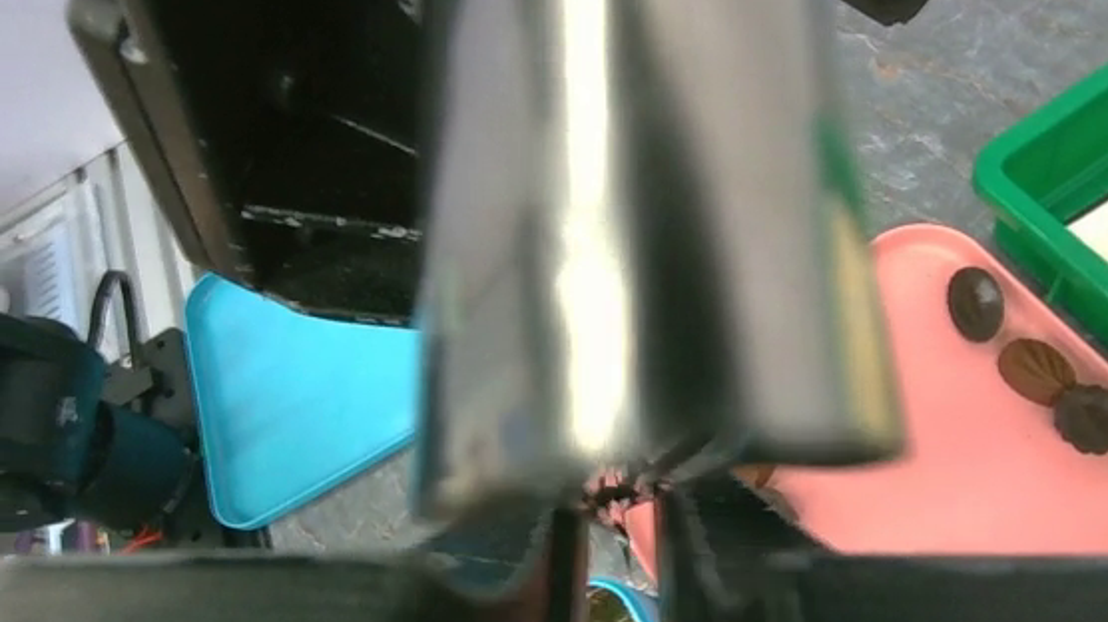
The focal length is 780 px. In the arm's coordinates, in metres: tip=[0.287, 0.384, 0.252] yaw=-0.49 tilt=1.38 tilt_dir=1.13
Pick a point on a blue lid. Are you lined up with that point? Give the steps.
Blue lid: pixel (303, 399)
Going straight down, the gripper lands at: (756, 595)
Offset right in the image ≈ -0.255 m
Offset up in the image ≈ 0.120 m
Image right, in the arm's axes = (cos(yaw), sin(yaw)) = (cos(-0.49), sin(-0.49)) = (0.882, -0.471)
Image up, in the arm's axes = (-sin(yaw), cos(yaw)) = (0.471, 0.882)
Move = offset right × image right + offset up × image up = -0.255 × (0.882, -0.471) + 0.120 × (0.471, 0.882) = (-0.168, 0.226) m
Goal = tip + move = (0.287, 0.384) + (-0.168, 0.226) = (0.119, 0.610) m
Distance to move = √((-0.168)² + 0.226²) = 0.282 m
Lined up (within 0.02 m)? 0.282 ≥ 0.02, so no
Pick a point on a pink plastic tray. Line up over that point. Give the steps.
Pink plastic tray: pixel (985, 481)
Going straight down, the gripper lands at: (756, 595)
Offset right in the image ≈ 0.104 m
Offset up in the image ≈ 0.042 m
Image right, in the arm's axes = (cos(yaw), sin(yaw)) = (cos(-0.49), sin(-0.49)) = (0.882, -0.471)
Image up, in the arm's axes = (-sin(yaw), cos(yaw)) = (0.471, 0.882)
Move = offset right × image right + offset up × image up = 0.104 × (0.882, -0.471) + 0.042 × (0.471, 0.882) = (0.112, -0.012) m
Goal = tip + move = (0.287, 0.384) + (0.112, -0.012) = (0.399, 0.372) m
Distance to move = √(0.112² + (-0.012)²) = 0.113 m
Lined up already (within 0.02 m)? 0.113 ≥ 0.02, so no
